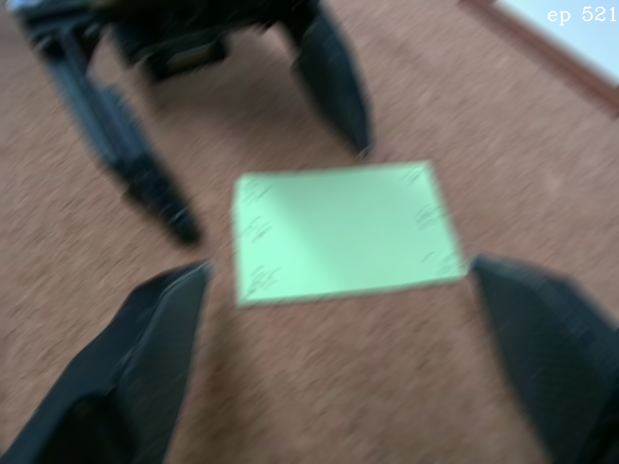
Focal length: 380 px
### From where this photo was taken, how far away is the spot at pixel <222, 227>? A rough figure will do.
About 13 cm.

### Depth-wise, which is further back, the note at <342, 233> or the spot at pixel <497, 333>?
The note at <342, 233>.

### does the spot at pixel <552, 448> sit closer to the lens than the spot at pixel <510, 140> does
Yes.

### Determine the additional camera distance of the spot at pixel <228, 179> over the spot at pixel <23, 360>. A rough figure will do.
About 4 cm.

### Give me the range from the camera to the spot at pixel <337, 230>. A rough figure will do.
About 13 cm.

